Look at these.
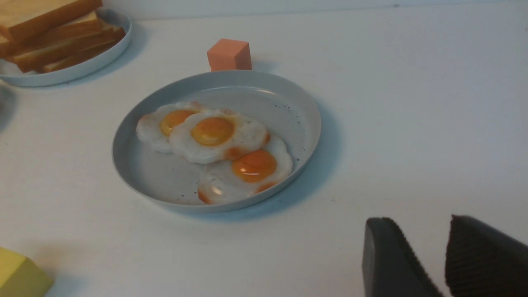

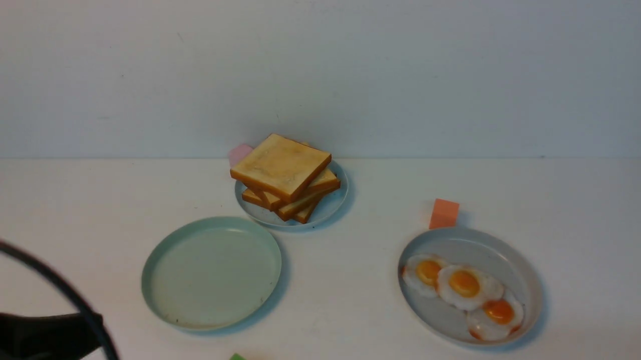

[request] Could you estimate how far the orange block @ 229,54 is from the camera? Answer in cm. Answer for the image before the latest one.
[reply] About 39.6 cm from the camera.
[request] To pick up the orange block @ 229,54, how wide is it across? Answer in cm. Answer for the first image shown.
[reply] I'd put it at 4.7 cm.
